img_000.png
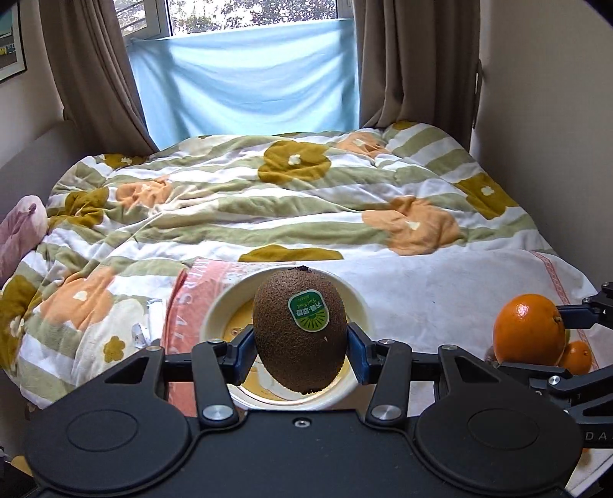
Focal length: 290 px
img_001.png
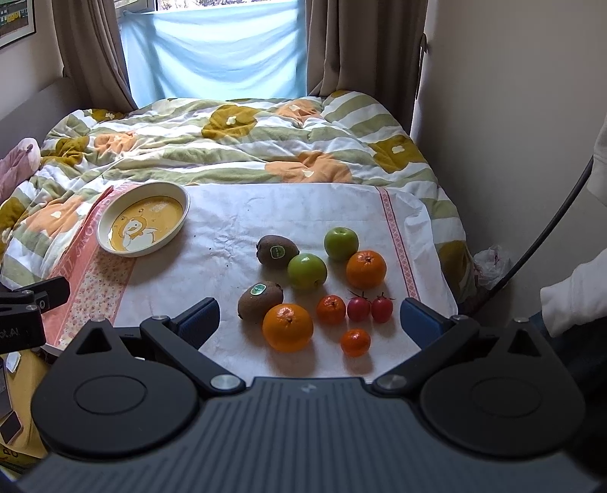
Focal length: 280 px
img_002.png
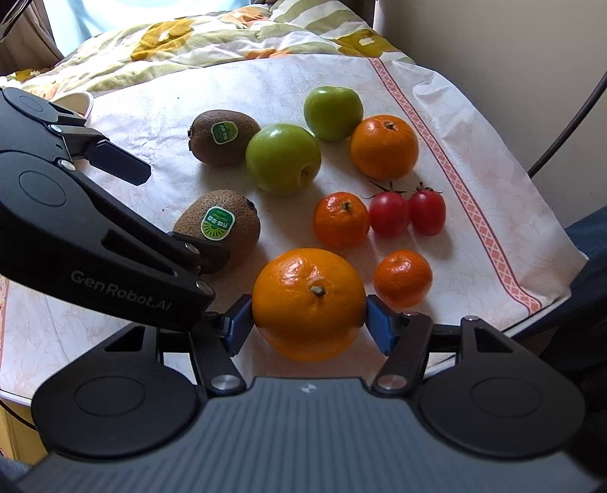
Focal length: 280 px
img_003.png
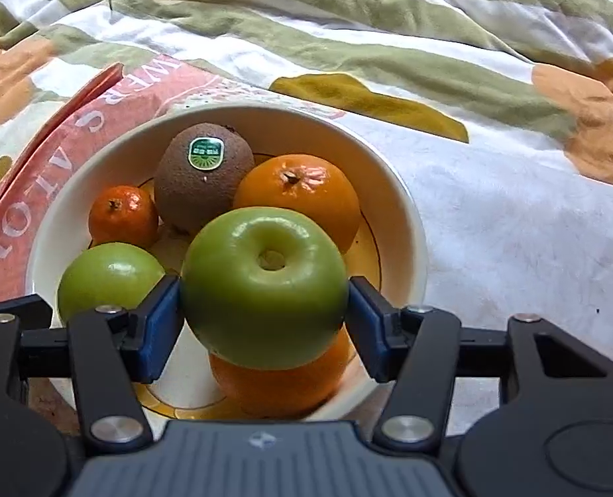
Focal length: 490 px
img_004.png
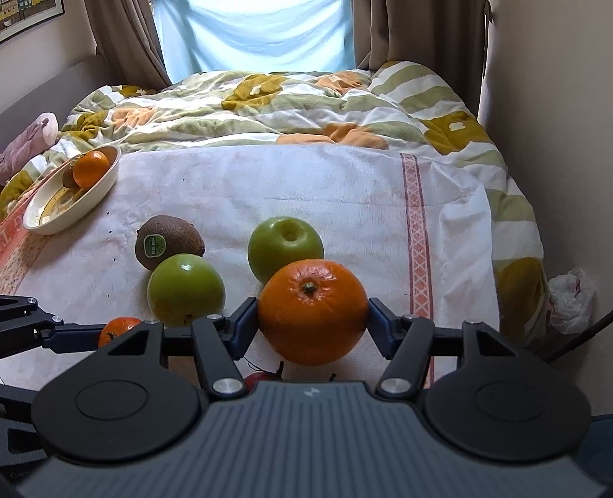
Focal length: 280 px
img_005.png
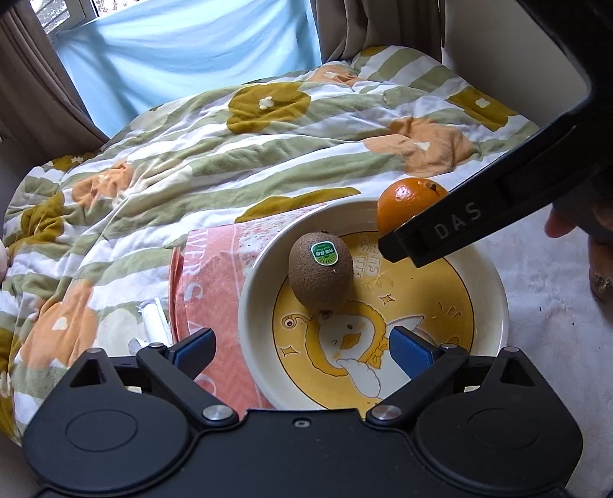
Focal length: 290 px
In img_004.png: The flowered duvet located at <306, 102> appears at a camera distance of 79.5 cm.
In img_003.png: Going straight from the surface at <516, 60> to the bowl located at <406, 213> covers 47.8 cm.
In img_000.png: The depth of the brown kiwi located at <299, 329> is 12.6 cm.
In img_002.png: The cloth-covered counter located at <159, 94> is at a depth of 29.8 cm.
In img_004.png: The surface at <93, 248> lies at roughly 25.9 cm from the camera.
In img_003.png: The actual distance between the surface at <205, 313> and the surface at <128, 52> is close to 68.8 cm.
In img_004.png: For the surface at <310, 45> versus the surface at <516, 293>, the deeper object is the surface at <310, 45>.
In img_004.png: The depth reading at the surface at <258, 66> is 138.0 cm.
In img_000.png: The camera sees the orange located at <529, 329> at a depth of 13.1 cm.
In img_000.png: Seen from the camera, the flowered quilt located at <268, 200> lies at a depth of 84.9 cm.
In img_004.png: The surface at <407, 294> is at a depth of 20.0 cm.
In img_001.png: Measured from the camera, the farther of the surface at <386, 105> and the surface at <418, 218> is the surface at <386, 105>.
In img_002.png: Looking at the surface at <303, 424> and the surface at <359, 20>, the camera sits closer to the surface at <303, 424>.
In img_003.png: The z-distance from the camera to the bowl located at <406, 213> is 23.9 cm.
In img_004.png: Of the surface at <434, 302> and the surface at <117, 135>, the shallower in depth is the surface at <434, 302>.
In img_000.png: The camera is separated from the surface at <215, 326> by 33.8 cm.
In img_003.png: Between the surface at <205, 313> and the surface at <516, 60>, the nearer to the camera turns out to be the surface at <205, 313>.
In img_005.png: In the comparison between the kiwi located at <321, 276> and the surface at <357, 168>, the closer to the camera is the kiwi located at <321, 276>.
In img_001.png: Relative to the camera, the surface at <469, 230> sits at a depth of 102.1 cm.
